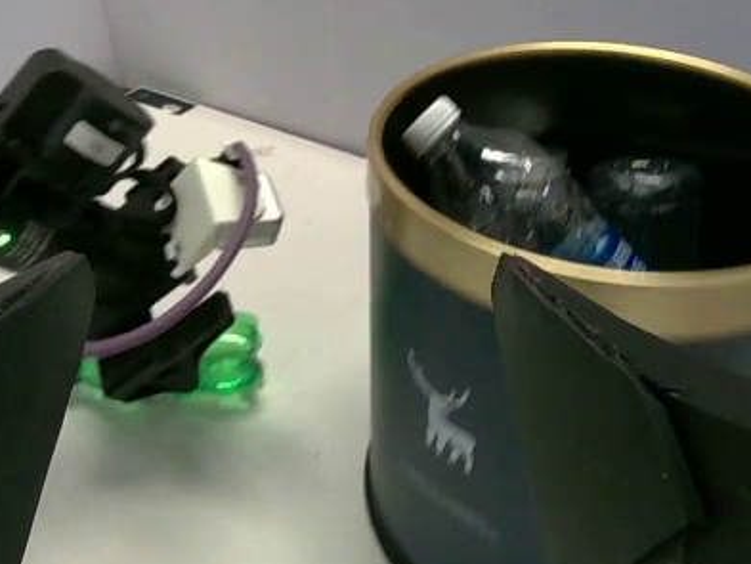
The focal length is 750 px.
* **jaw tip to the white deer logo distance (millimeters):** 236
